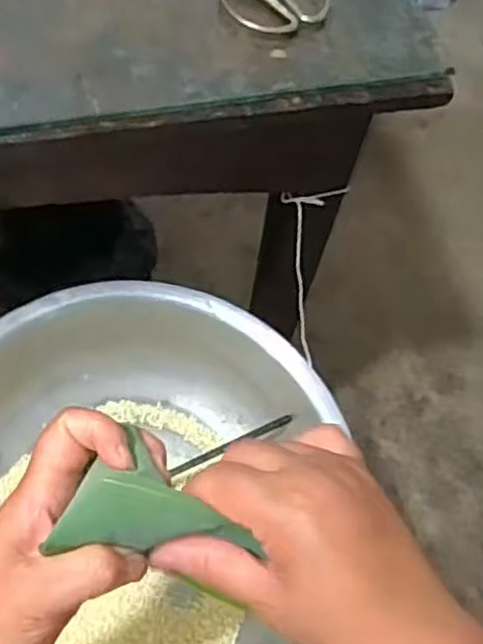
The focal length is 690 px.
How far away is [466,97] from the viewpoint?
172.9 centimetres

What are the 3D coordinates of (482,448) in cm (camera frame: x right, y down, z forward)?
(41.7, 22.1, 124.3)

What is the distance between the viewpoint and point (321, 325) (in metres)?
1.35

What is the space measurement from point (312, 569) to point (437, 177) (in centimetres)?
158.6

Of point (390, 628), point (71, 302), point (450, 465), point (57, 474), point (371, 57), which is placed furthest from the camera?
point (450, 465)

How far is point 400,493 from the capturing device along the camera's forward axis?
1.19m

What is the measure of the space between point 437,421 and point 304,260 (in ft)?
2.33

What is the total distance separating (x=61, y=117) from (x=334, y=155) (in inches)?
10.06

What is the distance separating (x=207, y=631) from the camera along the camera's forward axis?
1.889 feet

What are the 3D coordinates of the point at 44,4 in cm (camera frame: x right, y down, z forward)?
(-14.0, -22.6, 48.3)

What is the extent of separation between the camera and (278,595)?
0.30 m

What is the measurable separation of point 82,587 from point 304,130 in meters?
0.42

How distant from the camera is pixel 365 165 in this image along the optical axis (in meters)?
1.42

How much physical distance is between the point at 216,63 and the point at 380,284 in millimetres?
917

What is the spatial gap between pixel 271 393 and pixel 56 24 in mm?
367

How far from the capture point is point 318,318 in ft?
4.45

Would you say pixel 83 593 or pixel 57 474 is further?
pixel 57 474

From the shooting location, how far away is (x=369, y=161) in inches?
55.60

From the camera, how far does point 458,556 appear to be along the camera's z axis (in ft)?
3.76

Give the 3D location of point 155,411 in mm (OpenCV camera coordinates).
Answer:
(-85, 88, 677)

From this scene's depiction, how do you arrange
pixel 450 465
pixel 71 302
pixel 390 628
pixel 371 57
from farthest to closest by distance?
pixel 450 465, pixel 71 302, pixel 371 57, pixel 390 628

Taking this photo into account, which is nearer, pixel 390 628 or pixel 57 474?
pixel 390 628

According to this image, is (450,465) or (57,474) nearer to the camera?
(57,474)
